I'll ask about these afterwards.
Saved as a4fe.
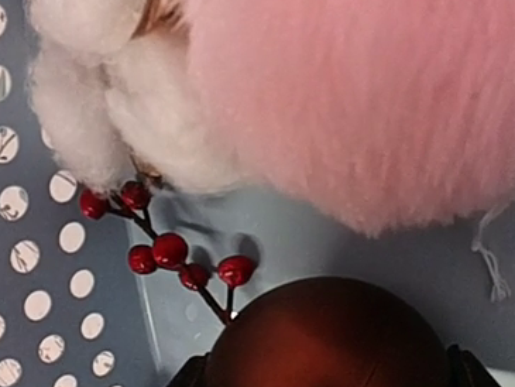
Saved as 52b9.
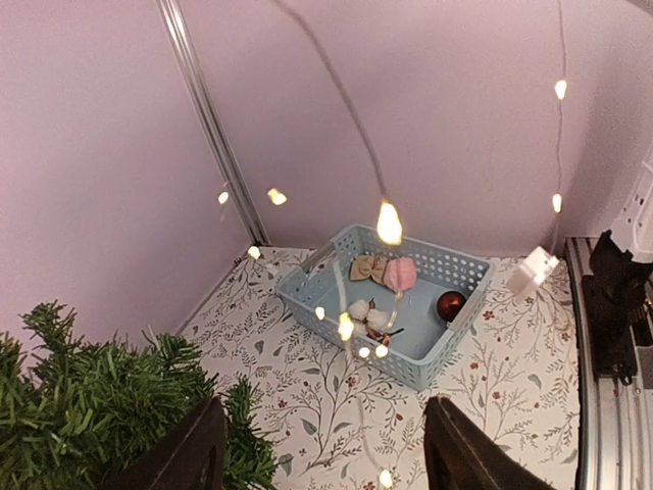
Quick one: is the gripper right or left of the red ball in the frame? Left.
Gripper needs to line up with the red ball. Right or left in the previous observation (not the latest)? Left.
